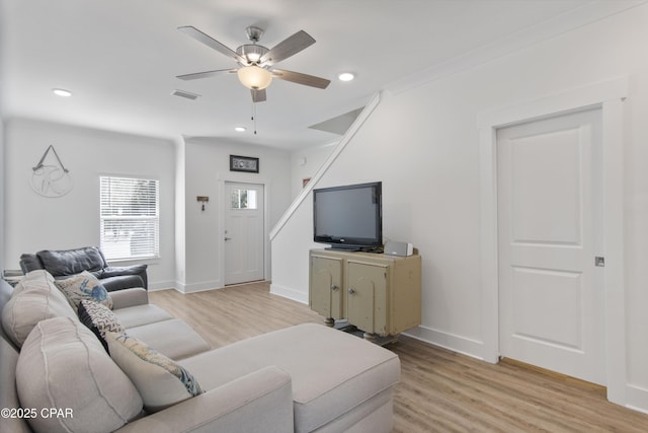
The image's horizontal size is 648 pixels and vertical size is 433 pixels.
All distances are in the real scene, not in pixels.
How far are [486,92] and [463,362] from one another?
88.8 inches

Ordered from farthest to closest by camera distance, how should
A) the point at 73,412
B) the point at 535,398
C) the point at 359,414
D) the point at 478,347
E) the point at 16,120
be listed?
the point at 16,120 → the point at 478,347 → the point at 535,398 → the point at 359,414 → the point at 73,412

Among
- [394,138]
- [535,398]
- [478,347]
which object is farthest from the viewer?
[394,138]

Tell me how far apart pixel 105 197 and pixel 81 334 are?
4.84 m

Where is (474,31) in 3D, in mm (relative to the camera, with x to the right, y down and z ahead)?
(1133, -1388, 2445)

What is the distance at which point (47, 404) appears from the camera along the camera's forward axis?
0.82 meters

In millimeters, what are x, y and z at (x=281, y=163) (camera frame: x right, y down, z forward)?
(-847, -1062, 6547)

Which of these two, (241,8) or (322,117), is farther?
(322,117)

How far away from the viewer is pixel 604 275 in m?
2.13

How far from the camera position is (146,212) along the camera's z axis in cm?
555

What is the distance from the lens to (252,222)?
6.21 m

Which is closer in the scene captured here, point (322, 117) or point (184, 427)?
point (184, 427)

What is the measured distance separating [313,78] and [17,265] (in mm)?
4870

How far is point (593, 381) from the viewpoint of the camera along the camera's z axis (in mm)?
2254

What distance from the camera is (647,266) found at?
1997mm

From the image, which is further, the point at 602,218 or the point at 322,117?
the point at 322,117

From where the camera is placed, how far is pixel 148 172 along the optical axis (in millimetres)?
5508

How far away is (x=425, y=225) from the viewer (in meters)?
3.15

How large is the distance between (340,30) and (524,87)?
4.86 feet

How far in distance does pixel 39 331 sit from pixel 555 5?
128 inches

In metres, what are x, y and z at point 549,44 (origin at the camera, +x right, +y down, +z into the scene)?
(1.65, -1.26, 2.38)

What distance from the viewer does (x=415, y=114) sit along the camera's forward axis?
3.23 meters

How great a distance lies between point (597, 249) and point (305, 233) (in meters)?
3.13
